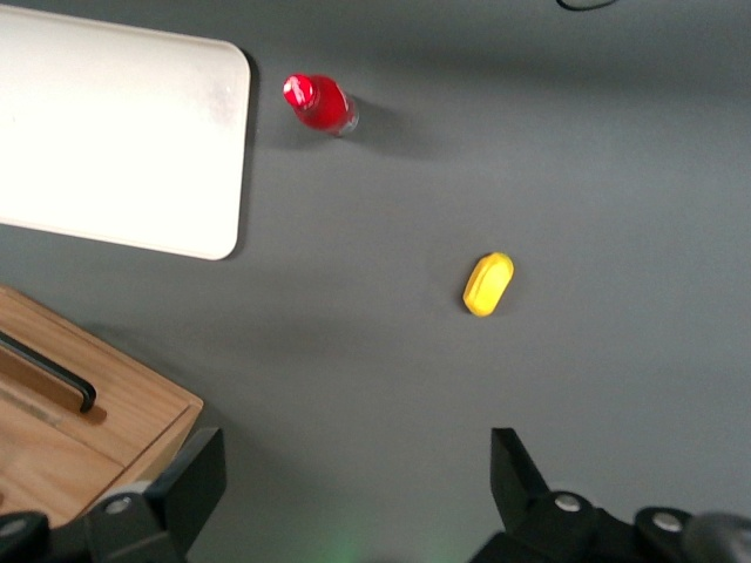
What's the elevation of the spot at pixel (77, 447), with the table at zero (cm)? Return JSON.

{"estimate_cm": 17.2}

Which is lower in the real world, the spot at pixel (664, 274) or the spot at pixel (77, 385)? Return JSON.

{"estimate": "spot at pixel (664, 274)"}

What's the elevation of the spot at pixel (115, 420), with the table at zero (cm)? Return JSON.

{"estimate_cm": 11.6}

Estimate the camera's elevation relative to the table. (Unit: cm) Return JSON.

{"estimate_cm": 57.4}

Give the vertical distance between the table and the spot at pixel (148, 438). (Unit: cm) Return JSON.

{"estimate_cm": 11.5}

